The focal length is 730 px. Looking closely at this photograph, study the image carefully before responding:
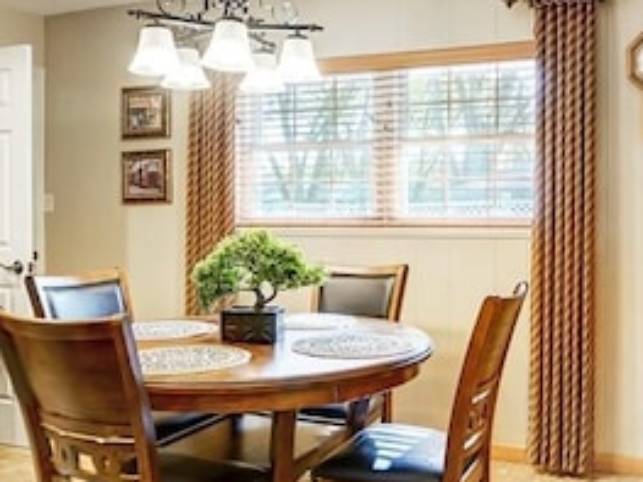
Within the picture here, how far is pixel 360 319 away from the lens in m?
2.94

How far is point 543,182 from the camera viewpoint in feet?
10.8

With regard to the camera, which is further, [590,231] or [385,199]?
[385,199]

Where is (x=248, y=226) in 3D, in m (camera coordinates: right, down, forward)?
(-0.39, -0.10, 4.20)

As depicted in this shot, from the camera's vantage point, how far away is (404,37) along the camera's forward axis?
145 inches

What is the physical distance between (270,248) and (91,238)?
264 centimetres

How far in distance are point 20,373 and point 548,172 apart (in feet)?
7.59

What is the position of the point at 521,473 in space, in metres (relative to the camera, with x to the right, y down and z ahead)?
(0.94, 1.07, 3.40)

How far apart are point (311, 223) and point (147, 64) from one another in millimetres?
1831

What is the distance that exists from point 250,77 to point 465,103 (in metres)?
1.51

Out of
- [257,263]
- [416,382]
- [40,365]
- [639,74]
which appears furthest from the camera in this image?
[416,382]

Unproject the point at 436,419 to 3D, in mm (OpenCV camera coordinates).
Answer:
(597, 891, 3740)

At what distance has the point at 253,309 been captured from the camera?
256 centimetres

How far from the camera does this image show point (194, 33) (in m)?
2.61

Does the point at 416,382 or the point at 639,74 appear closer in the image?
the point at 639,74

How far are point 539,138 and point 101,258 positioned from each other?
280 cm

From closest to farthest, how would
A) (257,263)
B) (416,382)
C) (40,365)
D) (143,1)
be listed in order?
1. (40,365)
2. (257,263)
3. (416,382)
4. (143,1)

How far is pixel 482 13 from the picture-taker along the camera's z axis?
11.4 feet

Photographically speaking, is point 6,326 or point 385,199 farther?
point 385,199

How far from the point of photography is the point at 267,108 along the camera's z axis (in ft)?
13.6

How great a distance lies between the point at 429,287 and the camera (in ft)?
12.1

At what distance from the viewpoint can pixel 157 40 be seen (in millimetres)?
2286

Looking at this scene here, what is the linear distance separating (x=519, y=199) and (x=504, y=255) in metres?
0.29
